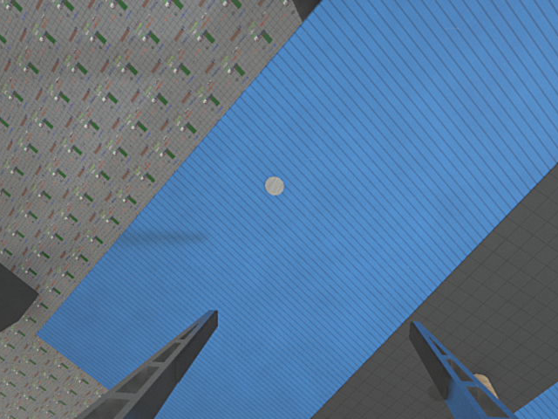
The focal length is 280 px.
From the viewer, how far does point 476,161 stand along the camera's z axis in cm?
28.3

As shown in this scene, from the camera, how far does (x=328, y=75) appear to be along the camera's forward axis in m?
0.293

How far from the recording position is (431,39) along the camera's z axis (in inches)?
10.25

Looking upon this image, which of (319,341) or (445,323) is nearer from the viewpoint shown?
(445,323)

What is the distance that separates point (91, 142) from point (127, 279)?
1.194 metres

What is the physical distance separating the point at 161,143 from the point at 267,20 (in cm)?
67.2

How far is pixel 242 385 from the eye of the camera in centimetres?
46.7

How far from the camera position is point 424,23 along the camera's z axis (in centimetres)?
25.8

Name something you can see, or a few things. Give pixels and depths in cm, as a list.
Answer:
- coin [274,185]: 34.4 cm

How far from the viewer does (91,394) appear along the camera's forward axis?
199.3cm

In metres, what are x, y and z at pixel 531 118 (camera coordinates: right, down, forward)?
(0.261, -0.093, 0.259)

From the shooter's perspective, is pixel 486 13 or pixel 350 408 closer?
pixel 486 13

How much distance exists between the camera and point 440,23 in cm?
25.4

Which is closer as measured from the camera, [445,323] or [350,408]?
[445,323]

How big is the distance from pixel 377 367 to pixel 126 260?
1.295 feet

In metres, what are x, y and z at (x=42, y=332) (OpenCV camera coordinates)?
(-0.388, 0.206, 0.522)

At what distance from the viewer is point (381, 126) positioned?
11.64 inches

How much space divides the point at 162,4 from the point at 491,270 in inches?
53.56
